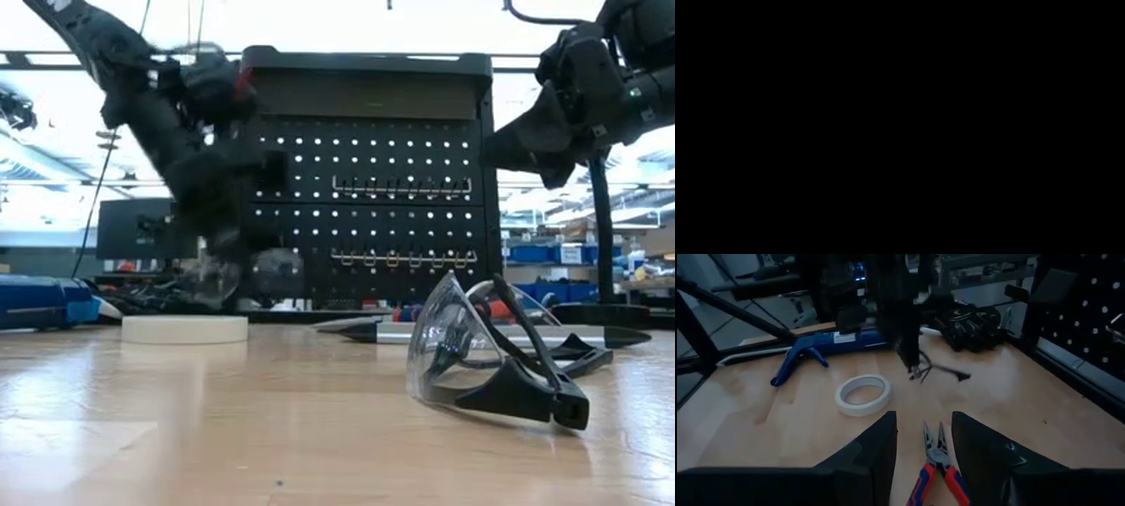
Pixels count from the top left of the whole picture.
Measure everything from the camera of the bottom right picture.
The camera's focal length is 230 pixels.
I need to know whether the red-handled pliers seen at <936, 458> is less than 7 centimeters from the hand's fingertips.
1) No
2) Yes
1
